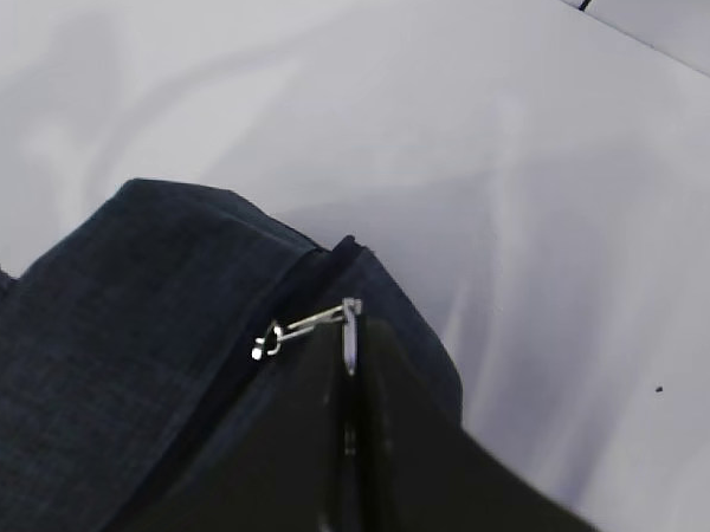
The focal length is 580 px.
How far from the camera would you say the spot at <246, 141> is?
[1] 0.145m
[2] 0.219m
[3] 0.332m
3
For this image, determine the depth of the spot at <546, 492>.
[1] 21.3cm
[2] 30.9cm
2
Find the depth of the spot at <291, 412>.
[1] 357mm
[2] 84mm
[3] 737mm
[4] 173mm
2
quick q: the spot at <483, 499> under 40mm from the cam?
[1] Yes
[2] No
2
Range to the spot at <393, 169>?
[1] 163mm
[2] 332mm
2
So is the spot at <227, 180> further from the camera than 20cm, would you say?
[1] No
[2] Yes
2
